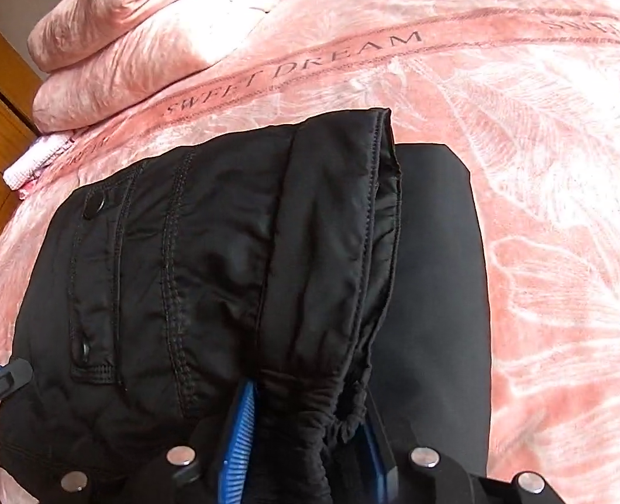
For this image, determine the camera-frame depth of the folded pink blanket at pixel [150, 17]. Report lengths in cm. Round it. It's about 58cm away.
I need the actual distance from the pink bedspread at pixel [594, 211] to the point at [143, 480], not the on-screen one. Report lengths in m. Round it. 0.25m or so.
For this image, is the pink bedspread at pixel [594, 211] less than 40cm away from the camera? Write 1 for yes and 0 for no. 1
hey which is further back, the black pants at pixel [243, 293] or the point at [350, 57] The point at [350, 57] is more distant.
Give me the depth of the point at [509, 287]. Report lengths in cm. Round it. Depth: 17cm.
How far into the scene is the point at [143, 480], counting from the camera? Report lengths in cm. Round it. Roughly 6cm from the viewpoint.
